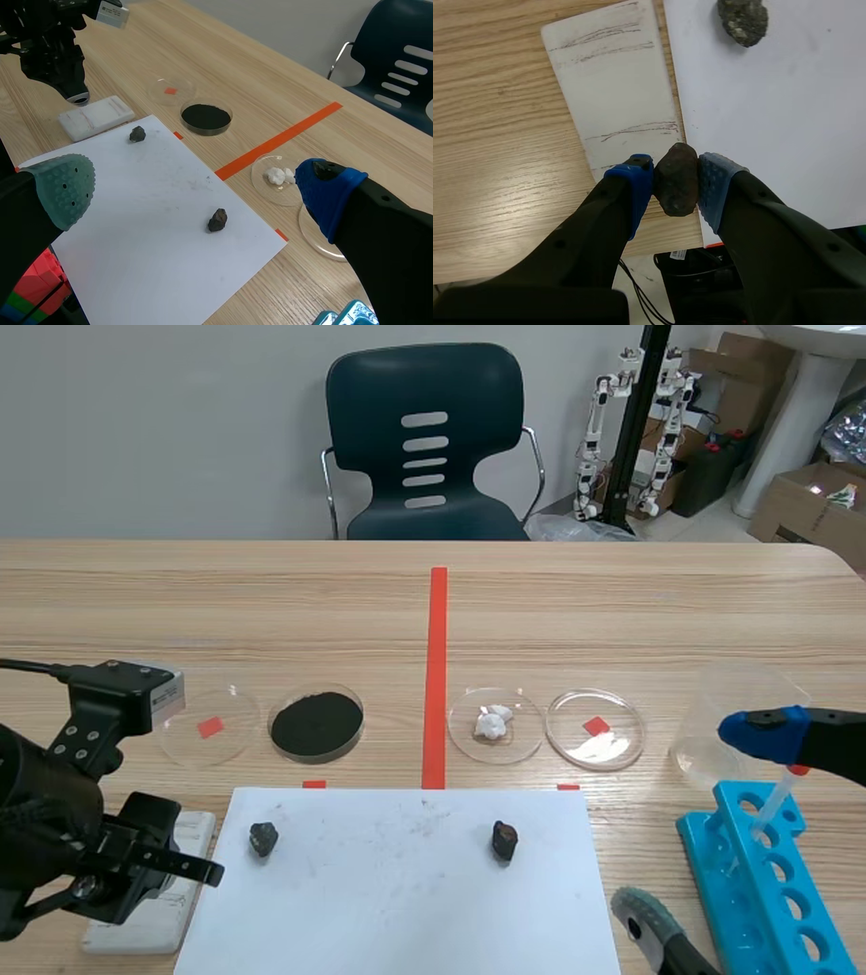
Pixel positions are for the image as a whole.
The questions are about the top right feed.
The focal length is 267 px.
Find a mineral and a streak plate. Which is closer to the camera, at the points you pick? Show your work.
Mineral: at (676, 182), depth ~ 12.8 cm
Streak plate: at (616, 88), depth ~ 15.4 cm
Compare the depths: 12.8 < 15.4
Closer to the camera: mineral
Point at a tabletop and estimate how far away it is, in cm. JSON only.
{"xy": [495, 135], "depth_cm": 18.2}
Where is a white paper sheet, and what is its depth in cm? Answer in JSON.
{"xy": [784, 101], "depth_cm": 16.7}
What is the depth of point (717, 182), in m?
0.12
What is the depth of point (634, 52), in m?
0.15
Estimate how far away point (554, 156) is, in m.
0.19
